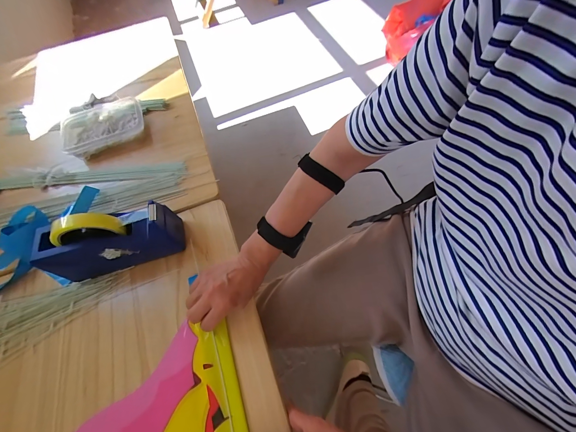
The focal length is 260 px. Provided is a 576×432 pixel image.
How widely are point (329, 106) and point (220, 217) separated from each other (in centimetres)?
129.7

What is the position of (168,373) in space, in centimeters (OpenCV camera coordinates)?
(-17.9, 23.6, 39.7)

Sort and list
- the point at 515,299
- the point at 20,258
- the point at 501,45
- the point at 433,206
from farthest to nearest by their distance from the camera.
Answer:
the point at 20,258 > the point at 433,206 > the point at 515,299 > the point at 501,45

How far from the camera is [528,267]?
0.679 ft

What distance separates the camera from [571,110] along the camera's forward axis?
0.530ft

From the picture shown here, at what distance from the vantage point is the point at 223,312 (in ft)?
1.207

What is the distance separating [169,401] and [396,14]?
69.08 inches

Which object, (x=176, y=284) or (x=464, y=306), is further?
(x=176, y=284)

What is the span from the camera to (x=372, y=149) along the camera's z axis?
11.97 inches

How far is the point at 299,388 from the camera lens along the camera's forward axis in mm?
810

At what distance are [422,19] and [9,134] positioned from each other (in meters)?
1.753

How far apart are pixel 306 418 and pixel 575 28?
442 millimetres

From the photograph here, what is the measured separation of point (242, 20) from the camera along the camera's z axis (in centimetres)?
183.9

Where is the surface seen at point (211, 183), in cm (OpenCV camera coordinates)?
(-15.7, -6.6, 54.0)

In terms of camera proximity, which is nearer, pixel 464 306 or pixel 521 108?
pixel 521 108

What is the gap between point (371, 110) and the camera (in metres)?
0.278

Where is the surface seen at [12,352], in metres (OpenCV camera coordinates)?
(-0.439, 0.217, 0.422)

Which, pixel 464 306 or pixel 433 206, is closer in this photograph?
pixel 464 306

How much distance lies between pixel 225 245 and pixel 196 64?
2200mm

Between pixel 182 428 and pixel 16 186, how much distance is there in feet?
2.025

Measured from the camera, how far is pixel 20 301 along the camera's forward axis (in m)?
0.464

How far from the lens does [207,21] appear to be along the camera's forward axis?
1842mm

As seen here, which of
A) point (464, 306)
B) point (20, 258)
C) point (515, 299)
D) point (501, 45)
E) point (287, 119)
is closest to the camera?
point (501, 45)
